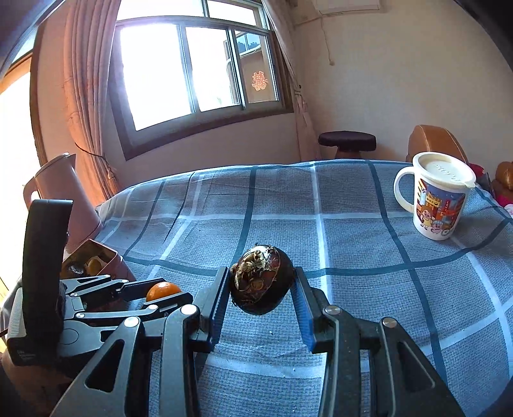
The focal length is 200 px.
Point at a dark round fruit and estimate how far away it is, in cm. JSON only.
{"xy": [262, 275], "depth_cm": 10.2}
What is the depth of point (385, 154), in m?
1.83
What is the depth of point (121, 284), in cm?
15.4
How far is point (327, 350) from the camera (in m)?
0.06
